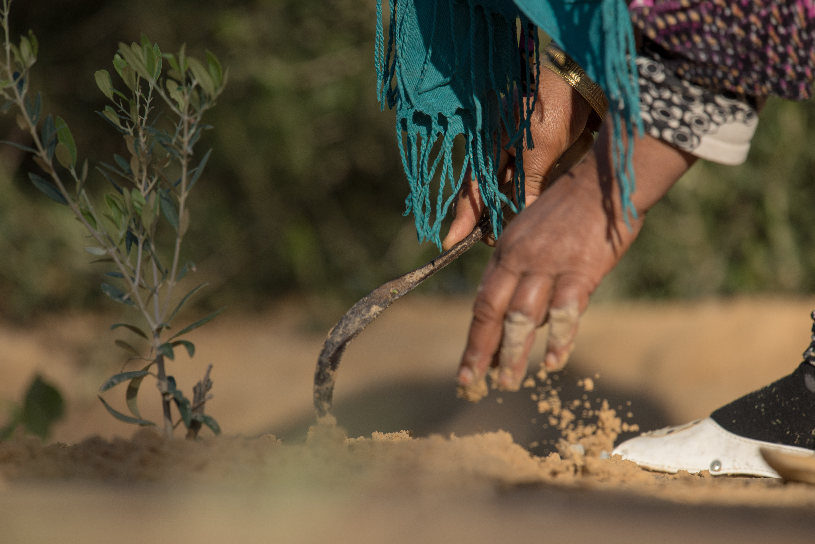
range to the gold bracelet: 60.3 cm.
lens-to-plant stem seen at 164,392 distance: 55.8 cm.
